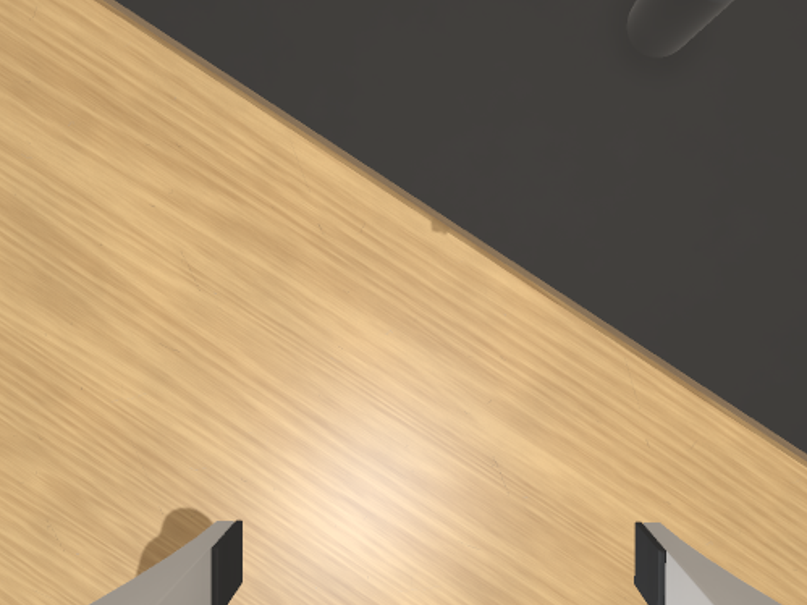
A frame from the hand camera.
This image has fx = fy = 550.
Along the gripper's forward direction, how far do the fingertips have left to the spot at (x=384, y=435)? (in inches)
4.7 in.

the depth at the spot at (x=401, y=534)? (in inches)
10.9 in.

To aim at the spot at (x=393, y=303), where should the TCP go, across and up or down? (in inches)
0.8 in left and 2.5 in up.

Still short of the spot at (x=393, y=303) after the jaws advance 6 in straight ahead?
Nope.

